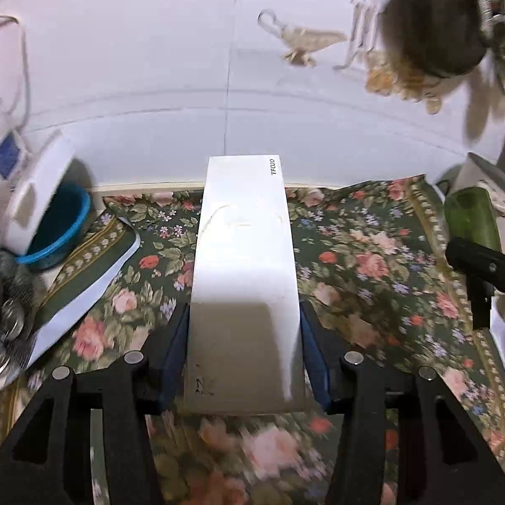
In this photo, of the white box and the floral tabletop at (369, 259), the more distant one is the floral tabletop.
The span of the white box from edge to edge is 0.046 meters.
